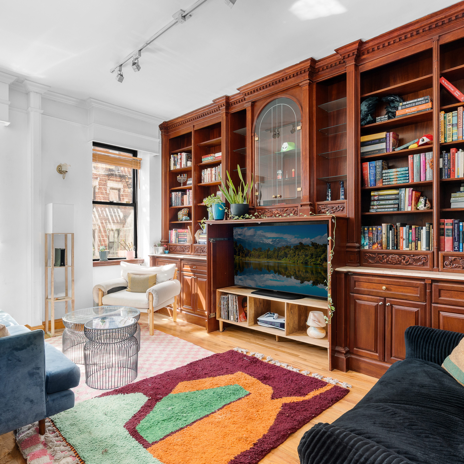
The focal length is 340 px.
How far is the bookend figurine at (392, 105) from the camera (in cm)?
303.9
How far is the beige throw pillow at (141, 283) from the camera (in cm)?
432.0
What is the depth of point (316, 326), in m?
3.322
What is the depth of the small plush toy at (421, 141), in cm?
282.2
